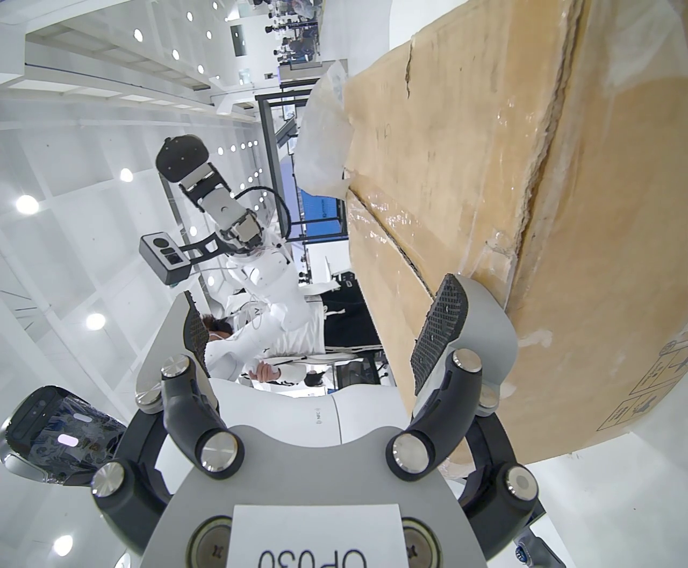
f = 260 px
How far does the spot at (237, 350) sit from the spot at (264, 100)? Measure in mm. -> About 1184 mm
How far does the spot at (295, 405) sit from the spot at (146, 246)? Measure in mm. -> About 430 mm
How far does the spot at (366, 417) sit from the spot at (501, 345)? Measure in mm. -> About 497 mm
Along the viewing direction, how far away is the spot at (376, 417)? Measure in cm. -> About 49.5 cm
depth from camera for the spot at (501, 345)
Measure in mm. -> About 77 mm
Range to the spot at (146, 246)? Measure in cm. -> About 32.4 cm
